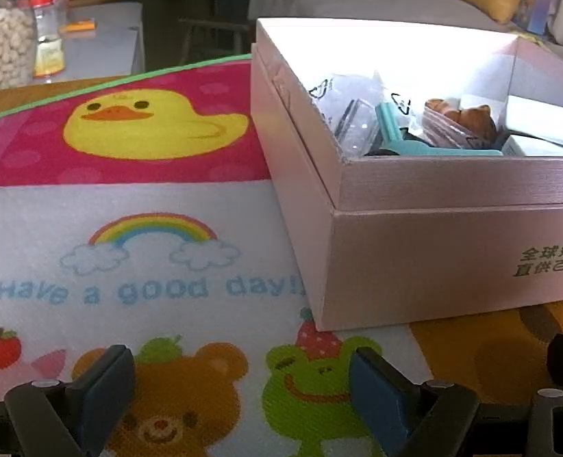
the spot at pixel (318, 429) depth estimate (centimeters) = 14.9
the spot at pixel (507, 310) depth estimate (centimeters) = 19.4
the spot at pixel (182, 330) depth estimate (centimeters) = 17.9
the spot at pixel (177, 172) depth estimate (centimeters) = 27.3
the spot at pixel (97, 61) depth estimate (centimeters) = 85.8
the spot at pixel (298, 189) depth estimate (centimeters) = 20.4
